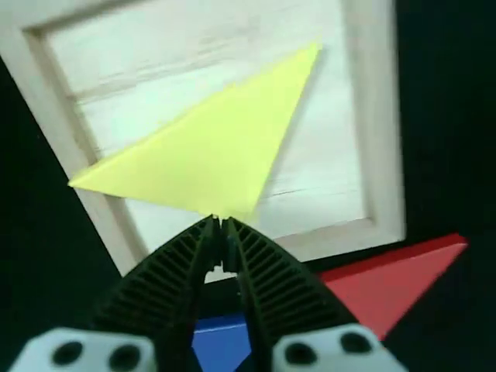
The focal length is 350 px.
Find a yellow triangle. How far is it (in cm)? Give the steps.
Position in the image: (205, 148)
Edge pixels: (191, 109), (251, 213)
Size in pixels = √((251 - 191)² + (213 - 109)²) = 120 px
Real size ≈ 4.8 cm
Distance from the camera = focal length × real size / size in pixels = 350 × 4.8 / 120 = 14.0 cm
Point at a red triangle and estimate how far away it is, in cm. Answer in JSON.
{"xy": [387, 282], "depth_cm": 16.1}
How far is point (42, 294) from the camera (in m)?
0.168
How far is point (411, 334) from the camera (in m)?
0.181
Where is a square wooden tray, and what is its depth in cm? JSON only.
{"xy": [380, 139], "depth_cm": 13.0}
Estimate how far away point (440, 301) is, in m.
0.171
